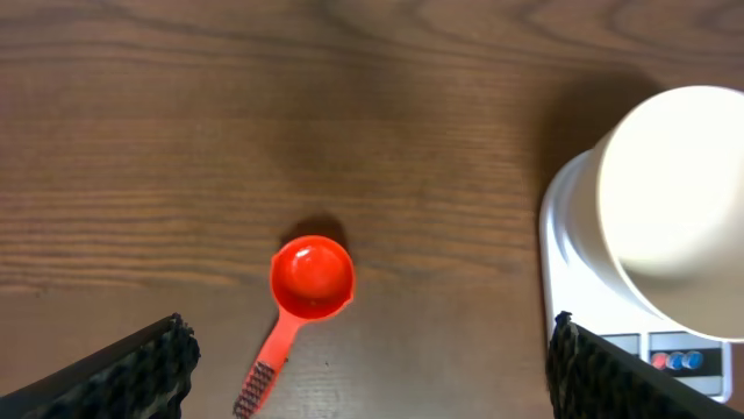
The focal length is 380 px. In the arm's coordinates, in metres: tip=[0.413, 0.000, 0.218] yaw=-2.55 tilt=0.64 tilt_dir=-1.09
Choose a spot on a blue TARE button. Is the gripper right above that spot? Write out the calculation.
Blue TARE button: pixel (693, 356)
Where the gripper would land: (351, 300)
Gap right in the picture ≈ 0.287 m
Gap up in the picture ≈ -0.043 m
Picture right, in the arm's axes = (cos(yaw), sin(yaw)) = (cos(-2.55), sin(-2.55)) = (-0.830, -0.558)
Picture up, in the arm's axes = (-sin(yaw), cos(yaw)) = (0.558, -0.830)
Move = gap right × picture right + gap up × picture up = 0.287 × (-0.830, -0.558) + (-0.043) × (0.558, -0.830) = (-0.262, -0.124) m
Target = tip + move = (0.413, 0.000) + (-0.262, -0.124) = (0.151, -0.124) m
Length of the move = √((-0.262)² + (-0.124)²) = 0.290 m
Lined up (within 0.02 m)? 0.290 ≥ 0.02, so no
